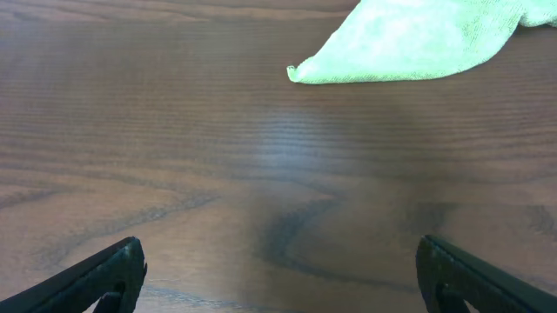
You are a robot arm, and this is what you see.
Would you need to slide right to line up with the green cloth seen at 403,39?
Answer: Yep
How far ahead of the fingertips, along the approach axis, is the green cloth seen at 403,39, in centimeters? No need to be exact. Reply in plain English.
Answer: Measured along the approach axis, the fingertips are short of the green cloth seen at 403,39 by 18 centimeters.
